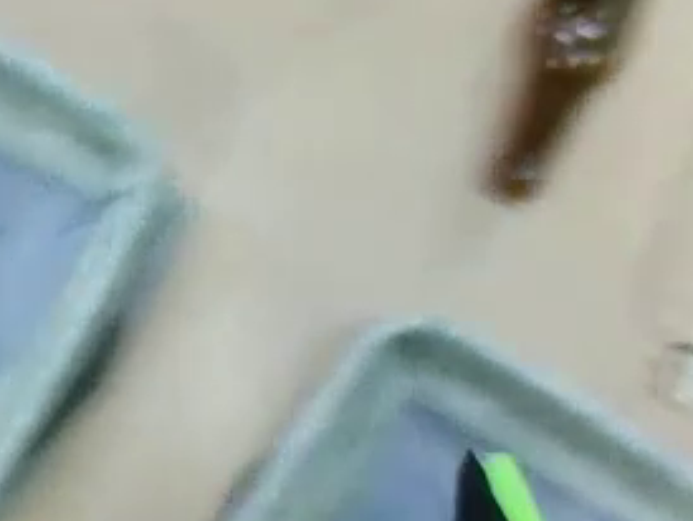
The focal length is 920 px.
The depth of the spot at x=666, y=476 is 36 cm.
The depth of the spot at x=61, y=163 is 43 cm.
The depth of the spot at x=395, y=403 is 43 cm.
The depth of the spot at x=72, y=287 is 42 cm.
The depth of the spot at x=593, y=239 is 46 cm.
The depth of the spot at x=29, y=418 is 33 cm.
